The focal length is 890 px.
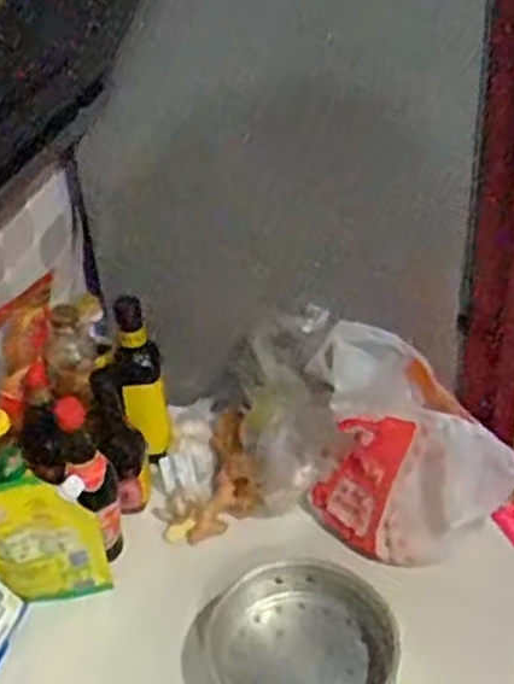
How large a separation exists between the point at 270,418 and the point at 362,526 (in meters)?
0.172

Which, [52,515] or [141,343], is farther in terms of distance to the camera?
[141,343]

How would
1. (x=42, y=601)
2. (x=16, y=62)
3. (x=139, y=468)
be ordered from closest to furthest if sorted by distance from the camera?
(x=16, y=62)
(x=42, y=601)
(x=139, y=468)

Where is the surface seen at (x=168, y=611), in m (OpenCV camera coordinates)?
(-0.102, 0.307, 1.027)

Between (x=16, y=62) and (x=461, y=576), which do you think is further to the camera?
(x=461, y=576)

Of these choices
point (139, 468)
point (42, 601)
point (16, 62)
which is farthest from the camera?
point (139, 468)

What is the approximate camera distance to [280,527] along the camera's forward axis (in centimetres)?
106.9

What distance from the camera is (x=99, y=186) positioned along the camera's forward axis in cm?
105.1

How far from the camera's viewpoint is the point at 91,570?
0.989 metres

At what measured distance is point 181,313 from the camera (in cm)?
123.2

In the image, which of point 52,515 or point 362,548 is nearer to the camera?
point 52,515

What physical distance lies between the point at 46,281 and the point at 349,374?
362mm

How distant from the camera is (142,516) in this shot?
1.081m

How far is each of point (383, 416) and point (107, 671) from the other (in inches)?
16.05

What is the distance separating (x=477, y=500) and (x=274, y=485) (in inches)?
9.04

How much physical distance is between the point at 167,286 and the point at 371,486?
1.265 ft

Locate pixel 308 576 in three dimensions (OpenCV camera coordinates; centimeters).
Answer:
(5.4, 25.0, 97.4)

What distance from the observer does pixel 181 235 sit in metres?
1.103

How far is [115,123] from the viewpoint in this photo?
95.3cm

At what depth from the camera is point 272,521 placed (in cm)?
107.2

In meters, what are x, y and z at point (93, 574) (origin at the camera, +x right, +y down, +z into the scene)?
(-0.183, 0.260, 0.994)

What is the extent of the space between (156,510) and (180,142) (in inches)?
17.51

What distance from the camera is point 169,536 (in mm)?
1059
